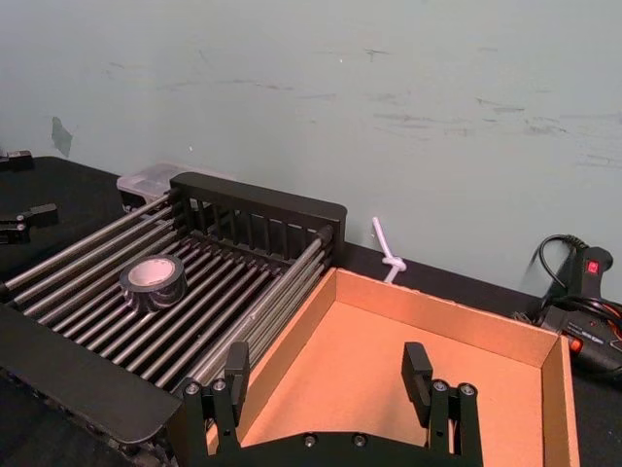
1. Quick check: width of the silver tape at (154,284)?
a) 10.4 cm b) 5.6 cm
b
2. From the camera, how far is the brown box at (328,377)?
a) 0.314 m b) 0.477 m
a
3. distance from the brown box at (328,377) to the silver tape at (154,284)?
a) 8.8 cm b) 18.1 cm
b
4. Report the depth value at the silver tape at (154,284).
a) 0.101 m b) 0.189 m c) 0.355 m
c
